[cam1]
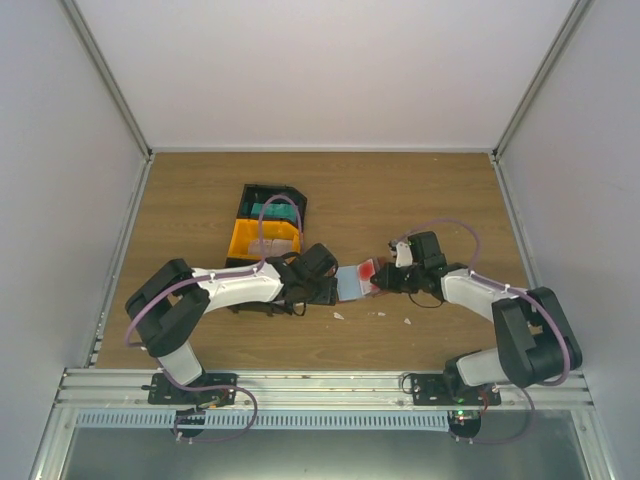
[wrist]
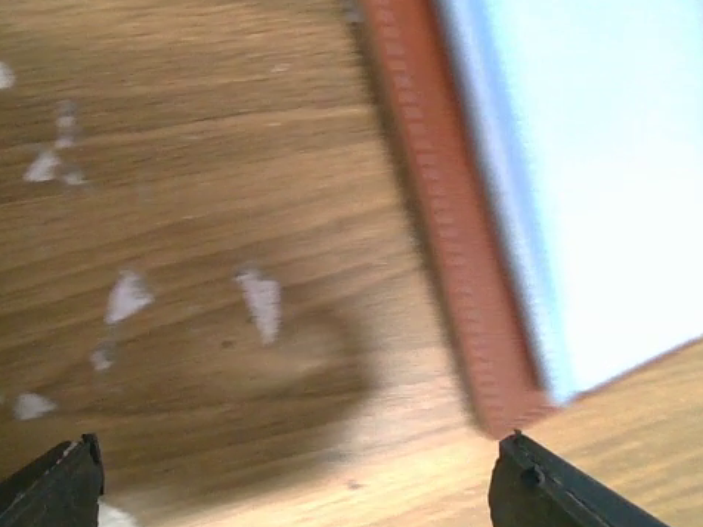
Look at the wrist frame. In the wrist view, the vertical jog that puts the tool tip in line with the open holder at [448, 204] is 3.5 centimeters up.
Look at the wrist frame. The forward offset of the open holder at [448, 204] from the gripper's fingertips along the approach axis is 3.5 centimeters.
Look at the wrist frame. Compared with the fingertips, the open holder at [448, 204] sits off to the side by 3.0 centimeters right.
